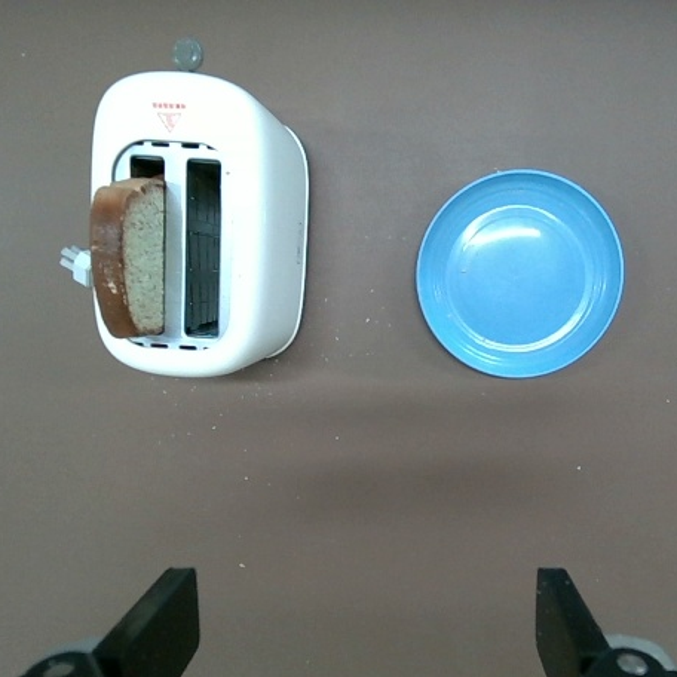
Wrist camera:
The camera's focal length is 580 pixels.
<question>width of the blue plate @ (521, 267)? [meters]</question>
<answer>About 0.20 m</answer>
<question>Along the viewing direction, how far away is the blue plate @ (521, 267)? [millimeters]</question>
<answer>About 570 mm</answer>
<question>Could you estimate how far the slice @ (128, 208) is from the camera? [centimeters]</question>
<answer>About 36 cm</answer>
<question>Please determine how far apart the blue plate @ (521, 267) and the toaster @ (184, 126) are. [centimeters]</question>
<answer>About 33 cm</answer>
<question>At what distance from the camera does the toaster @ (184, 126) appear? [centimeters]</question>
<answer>About 41 cm</answer>
